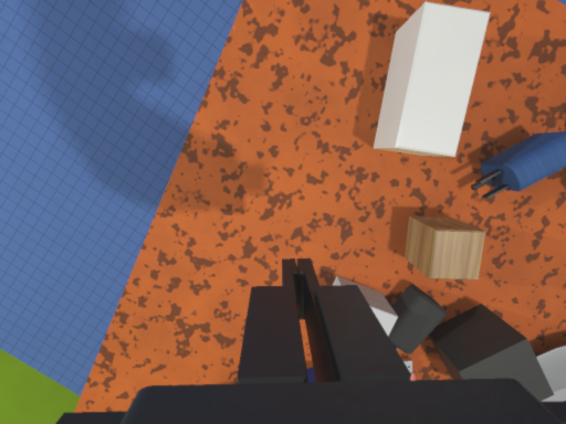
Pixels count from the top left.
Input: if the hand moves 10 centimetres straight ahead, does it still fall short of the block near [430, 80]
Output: no
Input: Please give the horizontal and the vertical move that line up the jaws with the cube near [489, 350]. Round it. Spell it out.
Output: fifteen centimetres right; eight centimetres down
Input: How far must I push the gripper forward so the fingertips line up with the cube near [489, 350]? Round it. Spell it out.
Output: six centimetres
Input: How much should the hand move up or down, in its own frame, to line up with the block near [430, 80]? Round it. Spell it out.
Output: ten centimetres up
